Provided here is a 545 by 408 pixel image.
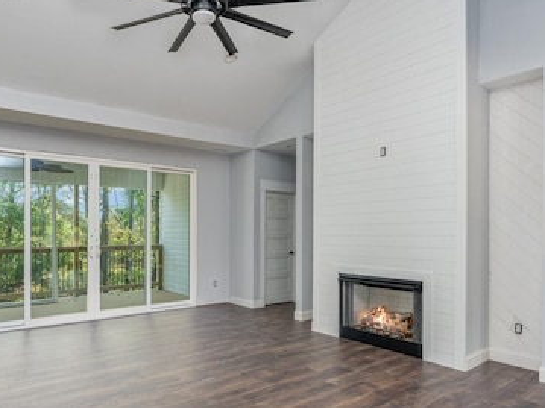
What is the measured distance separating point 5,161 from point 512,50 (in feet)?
19.0

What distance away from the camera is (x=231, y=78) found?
5.62 m

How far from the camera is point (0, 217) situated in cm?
491

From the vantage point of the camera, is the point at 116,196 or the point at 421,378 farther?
the point at 116,196

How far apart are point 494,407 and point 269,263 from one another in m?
4.45

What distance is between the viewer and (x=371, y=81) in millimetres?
4824

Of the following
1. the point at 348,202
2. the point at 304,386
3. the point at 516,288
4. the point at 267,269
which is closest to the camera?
the point at 304,386

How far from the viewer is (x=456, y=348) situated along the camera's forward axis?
3.94 metres

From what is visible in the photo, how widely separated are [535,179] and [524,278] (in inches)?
36.6

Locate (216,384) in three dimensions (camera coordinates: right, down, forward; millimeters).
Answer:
(-479, 1515, 3239)

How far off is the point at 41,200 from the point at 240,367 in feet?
11.9

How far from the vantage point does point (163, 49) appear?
4.81 m

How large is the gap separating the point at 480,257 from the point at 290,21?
3.31 meters

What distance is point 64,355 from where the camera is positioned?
383cm

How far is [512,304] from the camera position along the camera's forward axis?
13.7ft

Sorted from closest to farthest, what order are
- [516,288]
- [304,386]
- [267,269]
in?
[304,386] → [516,288] → [267,269]

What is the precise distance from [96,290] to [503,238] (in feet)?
16.7

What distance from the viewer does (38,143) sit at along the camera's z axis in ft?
17.4

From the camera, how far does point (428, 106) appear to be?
432 centimetres

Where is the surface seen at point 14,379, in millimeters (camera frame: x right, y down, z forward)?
(-2231, 1519, 3149)

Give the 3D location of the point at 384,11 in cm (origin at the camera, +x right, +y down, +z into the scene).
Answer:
(115, -202, 474)

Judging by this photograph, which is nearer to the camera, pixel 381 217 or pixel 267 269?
pixel 381 217

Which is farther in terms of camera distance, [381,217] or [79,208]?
[79,208]
